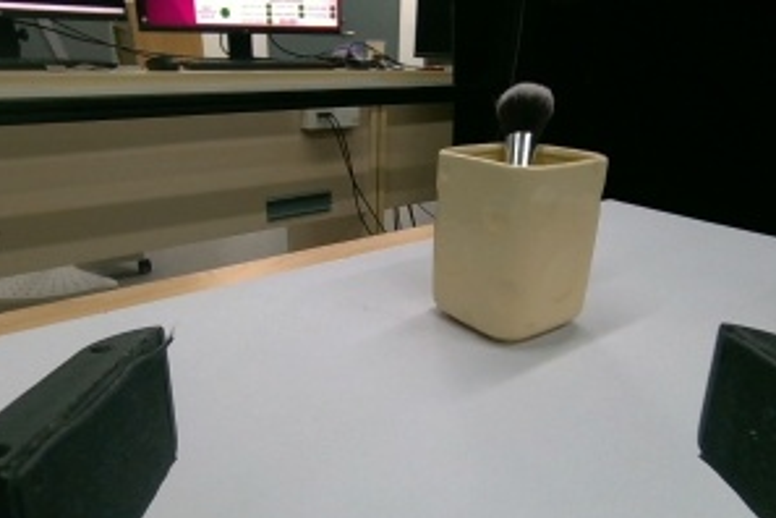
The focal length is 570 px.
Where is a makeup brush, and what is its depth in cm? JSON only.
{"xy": [526, 103], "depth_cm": 36.4}
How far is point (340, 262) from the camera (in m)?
0.488
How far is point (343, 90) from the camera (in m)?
1.262
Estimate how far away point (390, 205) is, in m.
1.830
